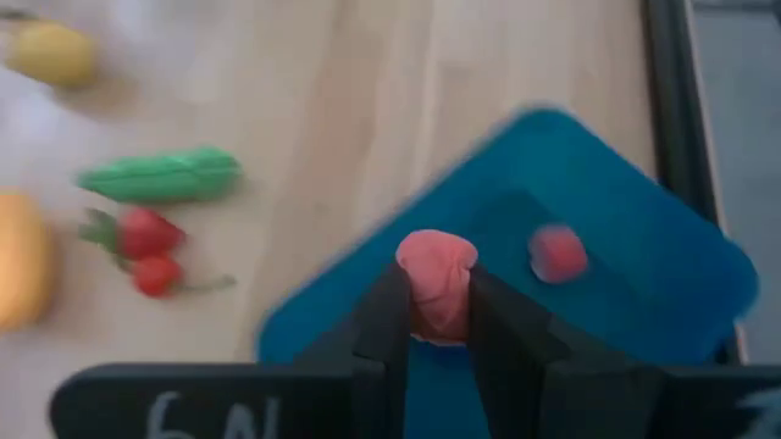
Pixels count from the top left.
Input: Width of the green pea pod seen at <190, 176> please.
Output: 2.9 cm
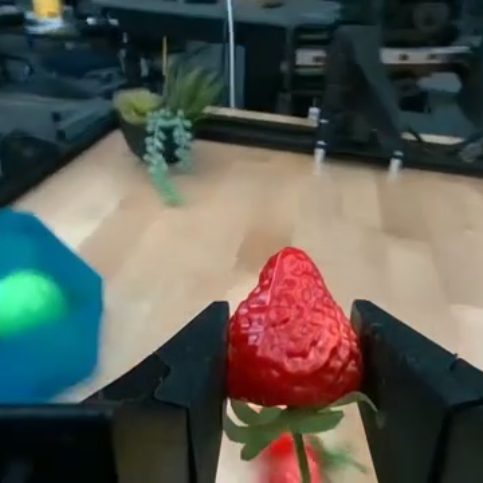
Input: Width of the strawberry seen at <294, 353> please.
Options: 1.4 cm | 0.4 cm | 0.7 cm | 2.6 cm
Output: 2.6 cm
